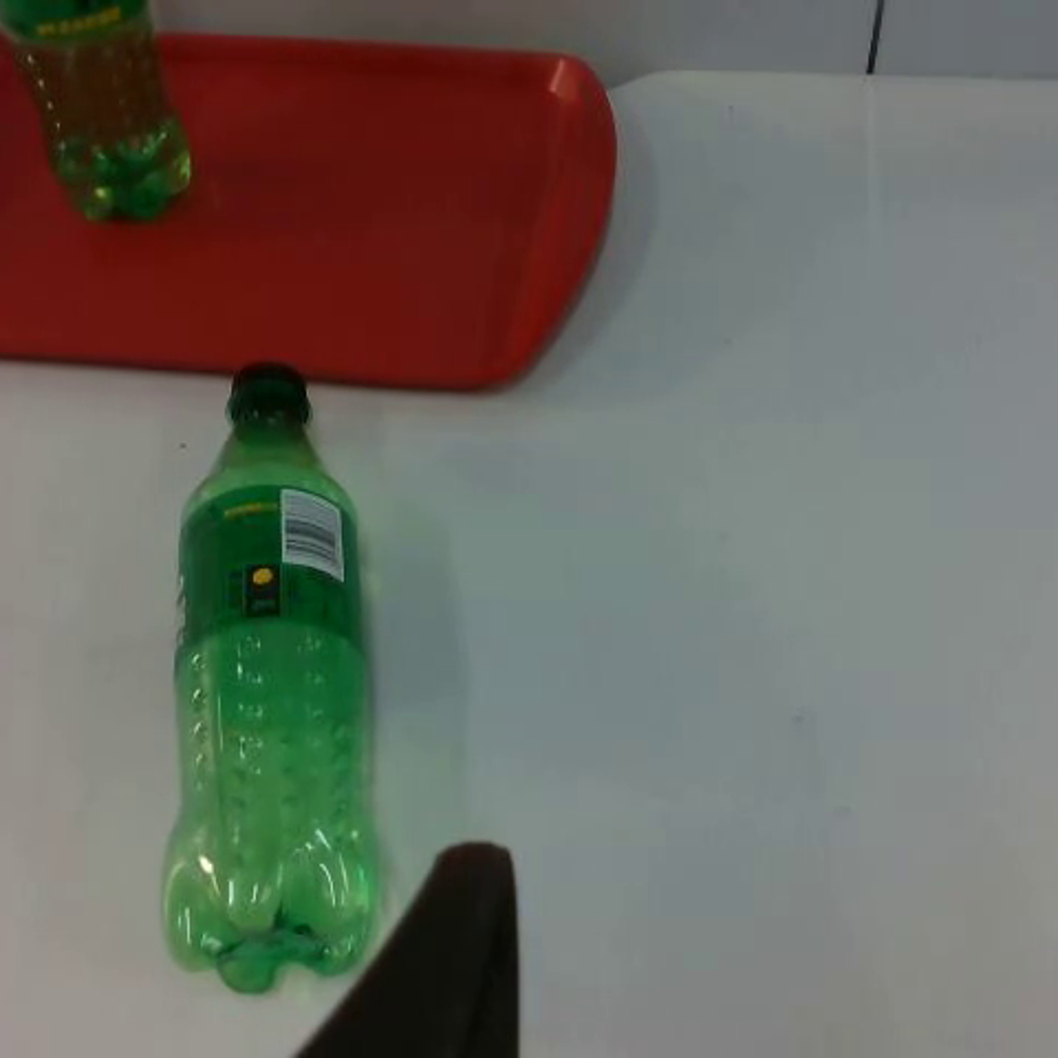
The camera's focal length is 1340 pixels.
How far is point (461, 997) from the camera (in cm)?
8.6
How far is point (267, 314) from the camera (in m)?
0.61
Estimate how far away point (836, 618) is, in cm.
49.4
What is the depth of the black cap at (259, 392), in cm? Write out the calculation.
Real size ~ 2.8 cm
Endpoints: (232, 392), (305, 394)
Apparent size = sqrt((305 - 232)**2 + (394 - 392)**2) = 73 px
Distance = focal length * real size / apparent size = 1340 * 2.8 / 73 = 51.4 cm
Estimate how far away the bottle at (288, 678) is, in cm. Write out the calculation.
Real size ~ 6.0 cm
Endpoints: (175, 678), (366, 678)
Apparent size = 366 - 175 = 191 px
Distance = focal length * real size / apparent size = 1340 * 6.0 / 191 = 42.1 cm
